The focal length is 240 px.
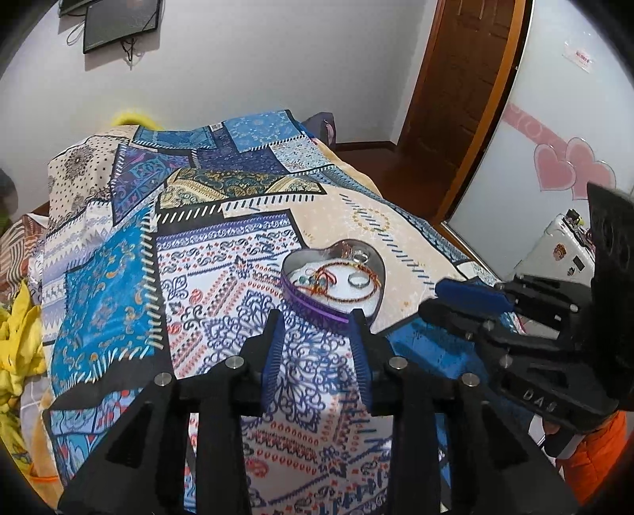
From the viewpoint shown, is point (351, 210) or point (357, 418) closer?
point (357, 418)

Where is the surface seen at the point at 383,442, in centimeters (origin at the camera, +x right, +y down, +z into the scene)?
(5.1, 14.4, 14.2)

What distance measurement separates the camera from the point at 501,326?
100mm

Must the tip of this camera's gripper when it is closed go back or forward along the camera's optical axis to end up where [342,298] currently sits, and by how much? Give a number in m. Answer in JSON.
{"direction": "forward", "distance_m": 0.086}

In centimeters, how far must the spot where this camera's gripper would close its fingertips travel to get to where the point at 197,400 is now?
7.9

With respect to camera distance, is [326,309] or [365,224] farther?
[365,224]

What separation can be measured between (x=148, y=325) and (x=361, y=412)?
0.654 ft

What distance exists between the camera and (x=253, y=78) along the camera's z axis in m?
1.069

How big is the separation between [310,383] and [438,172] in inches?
77.07

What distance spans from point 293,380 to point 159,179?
1.195 feet

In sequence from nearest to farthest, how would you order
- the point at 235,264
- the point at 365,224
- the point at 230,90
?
the point at 235,264, the point at 365,224, the point at 230,90

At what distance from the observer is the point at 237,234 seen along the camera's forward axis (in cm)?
27.0

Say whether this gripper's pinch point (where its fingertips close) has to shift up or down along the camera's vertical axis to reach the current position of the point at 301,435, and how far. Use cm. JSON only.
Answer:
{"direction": "down", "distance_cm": 9.2}

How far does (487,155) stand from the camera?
2.865 ft

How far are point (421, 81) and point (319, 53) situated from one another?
3.030 feet

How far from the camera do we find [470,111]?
1.236m

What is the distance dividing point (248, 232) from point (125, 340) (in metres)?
0.180

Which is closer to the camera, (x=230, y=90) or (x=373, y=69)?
(x=230, y=90)

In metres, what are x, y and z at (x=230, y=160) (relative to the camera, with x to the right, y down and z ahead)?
(-0.223, -0.243, 0.561)

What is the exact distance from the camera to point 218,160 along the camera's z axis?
555 mm

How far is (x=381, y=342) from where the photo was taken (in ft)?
0.305

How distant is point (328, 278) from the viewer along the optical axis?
234 mm

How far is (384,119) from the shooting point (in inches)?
71.36

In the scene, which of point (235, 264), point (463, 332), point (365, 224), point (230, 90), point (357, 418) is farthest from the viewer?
point (230, 90)

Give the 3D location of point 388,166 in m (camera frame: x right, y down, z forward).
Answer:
(0.580, -0.725, 1.851)

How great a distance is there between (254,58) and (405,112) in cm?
136.4

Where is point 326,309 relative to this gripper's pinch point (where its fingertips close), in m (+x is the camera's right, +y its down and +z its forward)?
(0.007, 0.010, 0.065)
